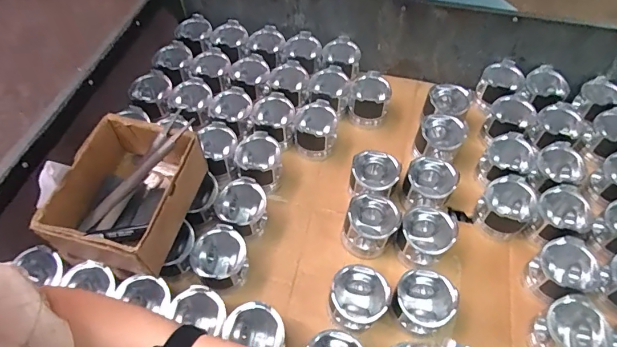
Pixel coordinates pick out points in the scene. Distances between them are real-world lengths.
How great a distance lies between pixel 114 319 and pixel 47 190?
282 millimetres

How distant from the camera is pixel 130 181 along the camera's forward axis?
599 mm

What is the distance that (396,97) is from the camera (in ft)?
3.02

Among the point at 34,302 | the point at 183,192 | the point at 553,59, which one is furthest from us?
the point at 553,59

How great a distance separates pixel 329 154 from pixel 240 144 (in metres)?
0.18

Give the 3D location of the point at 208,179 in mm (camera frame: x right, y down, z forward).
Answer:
(-174, 10, 707)

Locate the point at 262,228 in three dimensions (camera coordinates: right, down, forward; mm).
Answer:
(-77, 91, 679)

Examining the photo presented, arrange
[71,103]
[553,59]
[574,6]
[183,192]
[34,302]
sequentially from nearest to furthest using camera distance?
[34,302], [183,192], [71,103], [553,59], [574,6]

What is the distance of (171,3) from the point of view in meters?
0.89

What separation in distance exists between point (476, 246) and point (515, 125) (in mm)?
234

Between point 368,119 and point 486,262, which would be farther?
point 368,119

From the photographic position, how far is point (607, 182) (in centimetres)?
69.0

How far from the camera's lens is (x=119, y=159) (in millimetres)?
679

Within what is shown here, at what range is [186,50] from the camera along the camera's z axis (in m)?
0.86

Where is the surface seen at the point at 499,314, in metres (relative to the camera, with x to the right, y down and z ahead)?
(0.298, 0.220, 0.636)

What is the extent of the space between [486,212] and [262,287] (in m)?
0.39

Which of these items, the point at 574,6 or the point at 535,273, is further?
the point at 574,6

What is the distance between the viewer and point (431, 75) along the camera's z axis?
93.1cm

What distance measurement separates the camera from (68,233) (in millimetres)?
512

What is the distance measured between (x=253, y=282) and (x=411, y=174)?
32.8 cm

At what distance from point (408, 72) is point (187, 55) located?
488 millimetres

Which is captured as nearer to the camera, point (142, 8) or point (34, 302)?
point (34, 302)

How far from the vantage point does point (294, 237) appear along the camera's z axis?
708 mm
